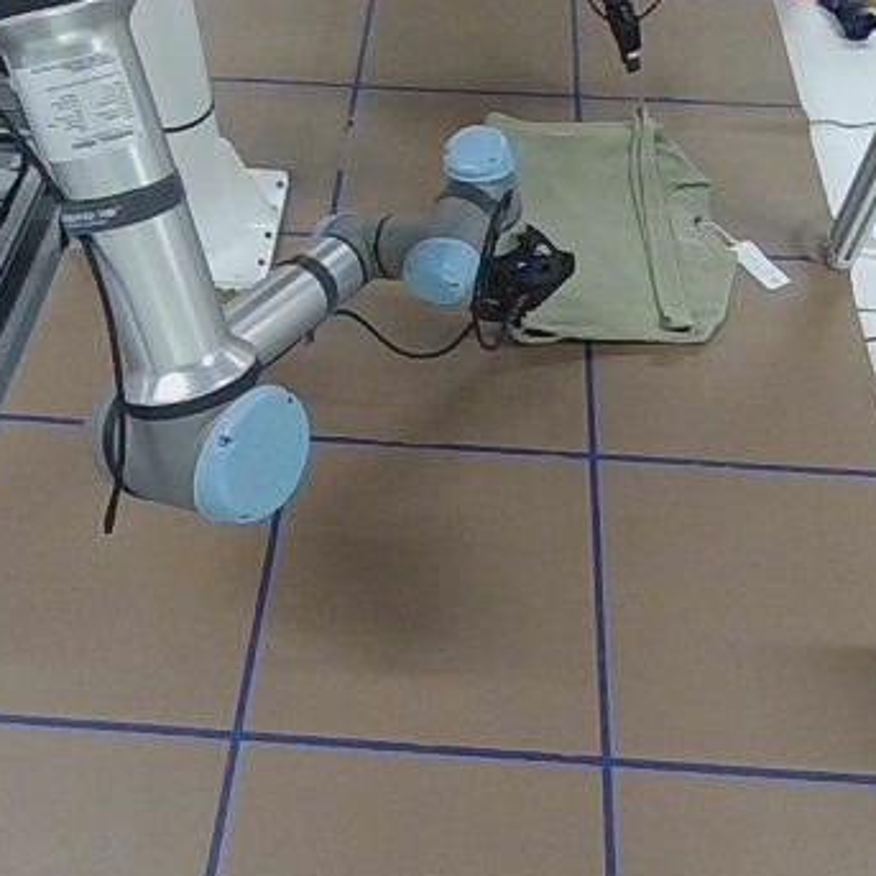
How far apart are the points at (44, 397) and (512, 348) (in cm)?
65.0
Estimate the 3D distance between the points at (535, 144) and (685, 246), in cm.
31.8
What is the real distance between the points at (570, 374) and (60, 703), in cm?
77.4
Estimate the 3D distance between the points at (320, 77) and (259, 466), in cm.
119.1
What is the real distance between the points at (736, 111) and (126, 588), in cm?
131.5
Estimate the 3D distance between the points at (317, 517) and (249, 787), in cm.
34.0
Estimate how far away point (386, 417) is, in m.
1.269
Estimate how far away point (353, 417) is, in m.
1.269
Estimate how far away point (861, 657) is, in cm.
107.3
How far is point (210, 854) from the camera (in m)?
0.951
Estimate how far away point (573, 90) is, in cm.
170.9
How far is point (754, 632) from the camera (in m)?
1.093
